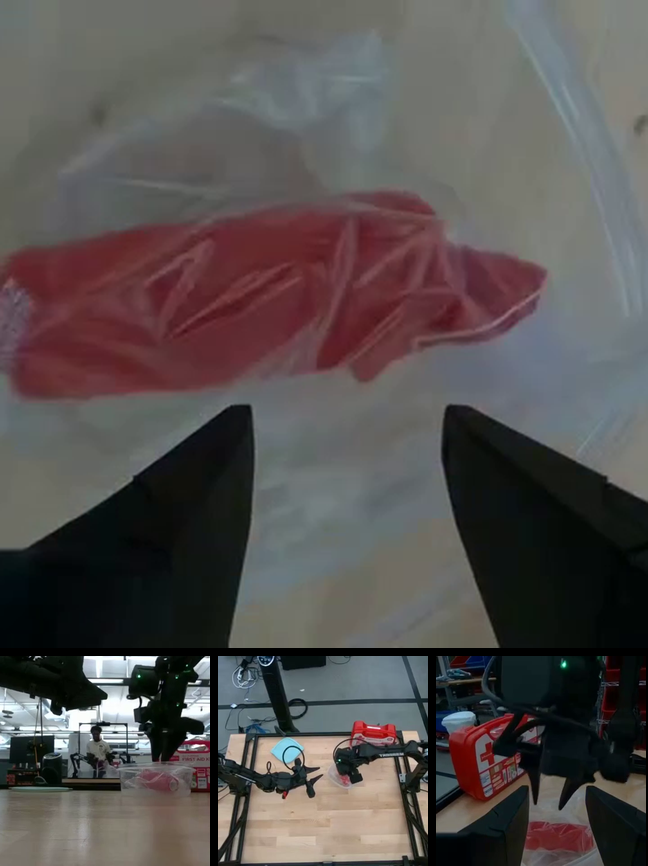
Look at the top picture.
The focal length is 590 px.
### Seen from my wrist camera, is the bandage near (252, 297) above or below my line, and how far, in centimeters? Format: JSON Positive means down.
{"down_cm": -0.6}

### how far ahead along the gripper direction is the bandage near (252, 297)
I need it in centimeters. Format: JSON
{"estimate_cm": 6.0}

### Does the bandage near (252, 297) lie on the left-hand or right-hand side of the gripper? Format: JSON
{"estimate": "left"}

